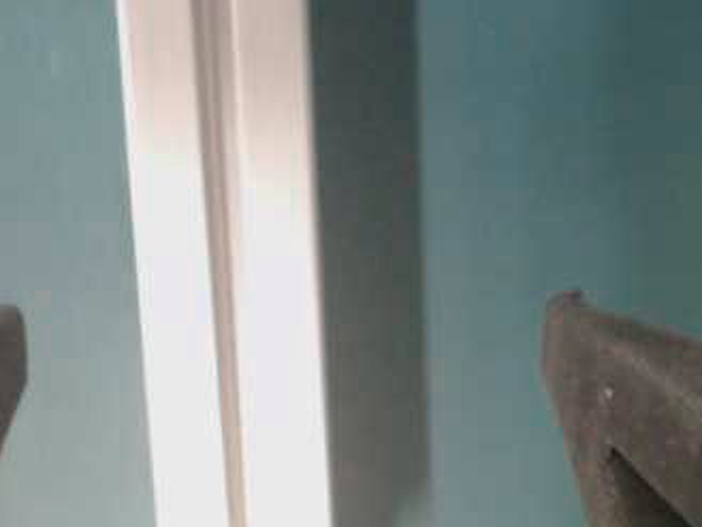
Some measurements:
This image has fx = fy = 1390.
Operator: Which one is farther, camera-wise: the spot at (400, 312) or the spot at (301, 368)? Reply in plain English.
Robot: In terms of distance to the camera, between the spot at (400, 312) and the spot at (301, 368) the larger belongs to the spot at (400, 312).
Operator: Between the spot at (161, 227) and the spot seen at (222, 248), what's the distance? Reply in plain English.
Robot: The spot seen at (222, 248) lies at a distance from the spot at (161, 227) of about 1.1 cm.
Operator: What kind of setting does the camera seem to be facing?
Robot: It seems to be close to a plain blue-green surface with a pale vertical strip running down it.
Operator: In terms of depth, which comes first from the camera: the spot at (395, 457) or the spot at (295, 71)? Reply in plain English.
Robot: Of the spot at (395, 457) and the spot at (295, 71), nearest the camera position is the spot at (295, 71).
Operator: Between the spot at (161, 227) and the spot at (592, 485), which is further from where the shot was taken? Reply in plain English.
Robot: Of the two, the spot at (592, 485) and the spot at (161, 227), the farther is the spot at (161, 227).
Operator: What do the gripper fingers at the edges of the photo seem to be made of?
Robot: They seem to be made of a dark, rough plastic or rubber.
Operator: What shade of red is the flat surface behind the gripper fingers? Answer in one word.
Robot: Teal
